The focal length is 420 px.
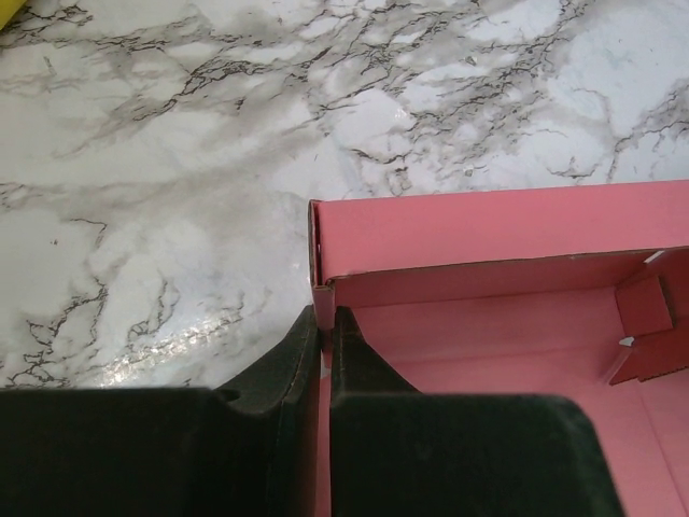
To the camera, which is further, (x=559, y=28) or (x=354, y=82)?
(x=559, y=28)

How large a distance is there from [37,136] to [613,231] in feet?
0.717

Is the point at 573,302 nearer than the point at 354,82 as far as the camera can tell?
Yes

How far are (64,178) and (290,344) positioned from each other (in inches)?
5.56

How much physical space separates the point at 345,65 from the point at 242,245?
4.35 inches

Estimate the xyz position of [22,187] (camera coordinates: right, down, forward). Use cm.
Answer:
(-13.6, -3.2, 17.4)

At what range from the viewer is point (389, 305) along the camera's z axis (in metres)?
0.168

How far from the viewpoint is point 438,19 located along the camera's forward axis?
23.9 centimetres

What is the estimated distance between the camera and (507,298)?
0.170m

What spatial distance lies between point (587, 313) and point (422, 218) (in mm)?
110

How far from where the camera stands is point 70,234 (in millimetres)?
173

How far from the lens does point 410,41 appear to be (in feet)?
0.760

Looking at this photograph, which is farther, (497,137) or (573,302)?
(497,137)

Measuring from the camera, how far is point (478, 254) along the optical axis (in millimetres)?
99

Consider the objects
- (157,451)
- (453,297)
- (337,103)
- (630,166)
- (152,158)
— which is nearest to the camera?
(157,451)

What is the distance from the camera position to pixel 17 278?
0.166 meters

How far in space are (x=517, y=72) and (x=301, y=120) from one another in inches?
5.20

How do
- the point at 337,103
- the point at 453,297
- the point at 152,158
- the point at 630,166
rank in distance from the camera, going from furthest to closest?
the point at 630,166
the point at 337,103
the point at 152,158
the point at 453,297

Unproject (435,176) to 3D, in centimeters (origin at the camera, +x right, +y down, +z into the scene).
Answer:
(4.5, -4.5, 21.5)

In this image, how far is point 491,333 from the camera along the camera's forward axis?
16.8 cm

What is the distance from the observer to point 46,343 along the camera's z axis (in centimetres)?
16.3

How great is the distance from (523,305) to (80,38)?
0.759 feet

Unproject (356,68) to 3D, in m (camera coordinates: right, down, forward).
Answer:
(0.005, -0.103, 0.221)
